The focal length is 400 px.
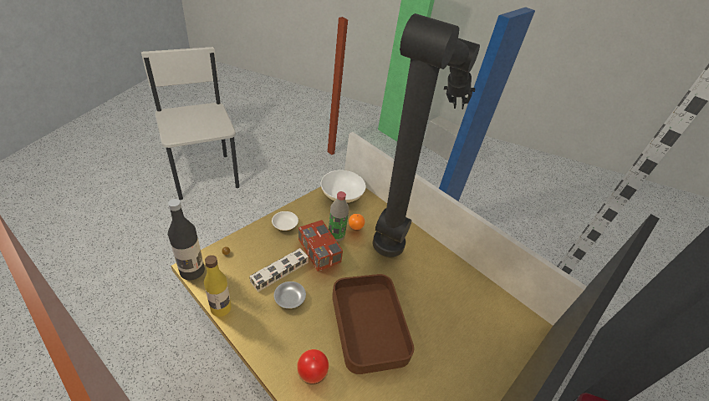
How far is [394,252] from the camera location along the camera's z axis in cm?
138.6

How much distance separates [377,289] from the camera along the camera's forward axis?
129.5 cm

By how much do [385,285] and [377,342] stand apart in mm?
201

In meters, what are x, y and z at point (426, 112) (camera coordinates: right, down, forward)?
(0.177, -0.215, 0.965)

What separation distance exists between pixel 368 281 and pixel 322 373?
35.2 centimetres

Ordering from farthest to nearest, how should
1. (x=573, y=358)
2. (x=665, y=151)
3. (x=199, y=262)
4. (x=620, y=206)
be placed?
1. (x=620, y=206)
2. (x=665, y=151)
3. (x=199, y=262)
4. (x=573, y=358)

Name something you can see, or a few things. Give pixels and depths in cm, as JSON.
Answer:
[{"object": "bowl", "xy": [289, 295], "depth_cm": 124.0}, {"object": "box", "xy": [278, 270], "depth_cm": 126.7}, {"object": "tray", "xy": [371, 324], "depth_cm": 120.0}, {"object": "bottle", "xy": [339, 216], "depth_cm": 134.3}]

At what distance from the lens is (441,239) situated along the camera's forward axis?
1.472 metres

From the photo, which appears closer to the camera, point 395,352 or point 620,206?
point 395,352

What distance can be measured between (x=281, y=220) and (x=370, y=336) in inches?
21.60

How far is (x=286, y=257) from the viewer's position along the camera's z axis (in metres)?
1.307

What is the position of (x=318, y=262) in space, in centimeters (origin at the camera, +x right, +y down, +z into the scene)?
(-11.9, 20.4, 129.1)

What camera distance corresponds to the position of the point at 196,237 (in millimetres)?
1160

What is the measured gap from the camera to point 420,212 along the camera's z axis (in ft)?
4.905

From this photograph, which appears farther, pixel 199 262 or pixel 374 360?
pixel 199 262

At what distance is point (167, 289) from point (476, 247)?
5.524 feet

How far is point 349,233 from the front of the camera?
146.7 cm

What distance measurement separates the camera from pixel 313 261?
1.336m
